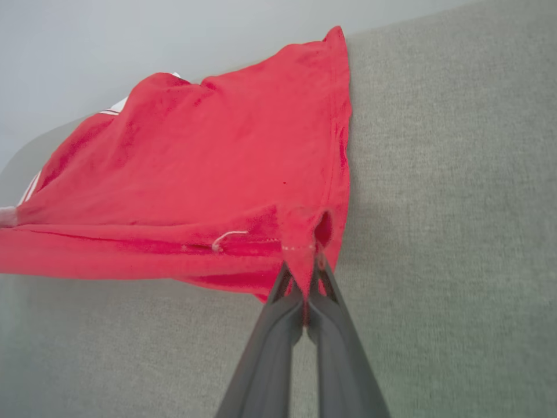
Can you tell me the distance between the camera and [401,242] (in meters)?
0.17

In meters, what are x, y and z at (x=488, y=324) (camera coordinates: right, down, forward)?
(0.109, 0.060, 0.135)

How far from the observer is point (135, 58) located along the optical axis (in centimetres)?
60.8

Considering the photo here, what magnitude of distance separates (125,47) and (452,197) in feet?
2.15

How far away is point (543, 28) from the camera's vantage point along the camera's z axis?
0.682ft

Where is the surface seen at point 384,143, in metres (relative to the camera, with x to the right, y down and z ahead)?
(0.079, -0.049, 0.212)

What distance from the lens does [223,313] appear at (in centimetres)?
20.5

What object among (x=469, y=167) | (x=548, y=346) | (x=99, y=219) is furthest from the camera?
(x=99, y=219)

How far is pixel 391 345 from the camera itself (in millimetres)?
151

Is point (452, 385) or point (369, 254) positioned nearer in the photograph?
point (452, 385)

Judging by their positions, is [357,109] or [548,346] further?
[357,109]

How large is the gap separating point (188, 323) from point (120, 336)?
0.07m

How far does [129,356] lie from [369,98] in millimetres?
288

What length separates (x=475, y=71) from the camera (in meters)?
0.21

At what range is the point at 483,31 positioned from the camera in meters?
0.23

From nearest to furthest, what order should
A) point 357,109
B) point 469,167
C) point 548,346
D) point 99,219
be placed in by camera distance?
point 548,346
point 469,167
point 357,109
point 99,219

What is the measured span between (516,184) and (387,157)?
0.08m

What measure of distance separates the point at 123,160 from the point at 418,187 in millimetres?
315

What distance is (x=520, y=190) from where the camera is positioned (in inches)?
6.19

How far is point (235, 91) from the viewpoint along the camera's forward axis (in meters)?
0.31

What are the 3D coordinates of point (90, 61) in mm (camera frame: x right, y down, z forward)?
(-389, -304, 639)

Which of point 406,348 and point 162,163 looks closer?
point 406,348

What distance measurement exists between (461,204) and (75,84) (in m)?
0.84
